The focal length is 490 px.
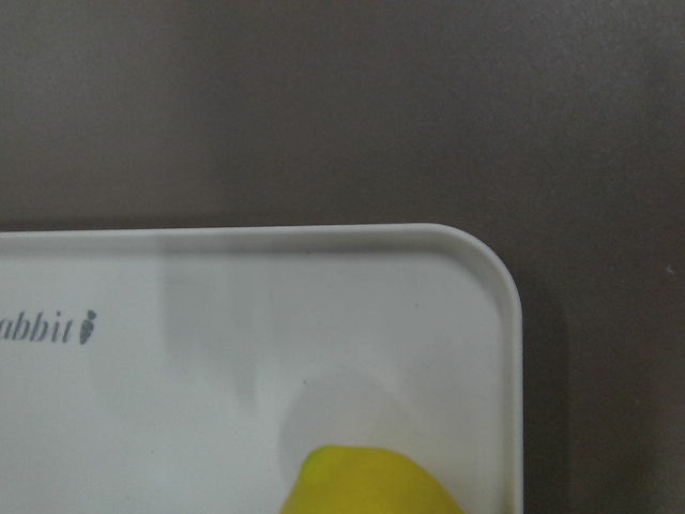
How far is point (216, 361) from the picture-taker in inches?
8.66

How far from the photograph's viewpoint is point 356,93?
208 millimetres

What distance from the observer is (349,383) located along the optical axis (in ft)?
0.669

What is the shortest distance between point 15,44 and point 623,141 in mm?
293

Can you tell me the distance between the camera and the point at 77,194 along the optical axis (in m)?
0.244

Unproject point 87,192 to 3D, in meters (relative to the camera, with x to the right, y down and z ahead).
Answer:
(-0.126, -0.031, 0.242)

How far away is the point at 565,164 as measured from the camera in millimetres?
186

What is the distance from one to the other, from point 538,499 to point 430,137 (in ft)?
0.475

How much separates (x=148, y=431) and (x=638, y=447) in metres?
0.203

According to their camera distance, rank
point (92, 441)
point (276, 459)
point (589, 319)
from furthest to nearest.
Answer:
point (92, 441), point (276, 459), point (589, 319)

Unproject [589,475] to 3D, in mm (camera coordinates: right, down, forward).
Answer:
(90, 81, 181)

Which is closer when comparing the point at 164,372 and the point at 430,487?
the point at 430,487

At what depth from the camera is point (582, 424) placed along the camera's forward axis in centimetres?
18.2

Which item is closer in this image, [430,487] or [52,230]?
[430,487]

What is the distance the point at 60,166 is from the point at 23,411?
0.407 feet

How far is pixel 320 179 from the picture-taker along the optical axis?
211 millimetres

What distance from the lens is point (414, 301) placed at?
198mm

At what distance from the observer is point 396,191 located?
0.665 ft

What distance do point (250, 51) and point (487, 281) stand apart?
5.65 inches

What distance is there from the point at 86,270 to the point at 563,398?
219mm

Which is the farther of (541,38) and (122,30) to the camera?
(122,30)

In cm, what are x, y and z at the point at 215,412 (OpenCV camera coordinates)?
(-5.7, 7.0, 21.9)

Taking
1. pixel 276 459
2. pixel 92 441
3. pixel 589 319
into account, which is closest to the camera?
pixel 589 319
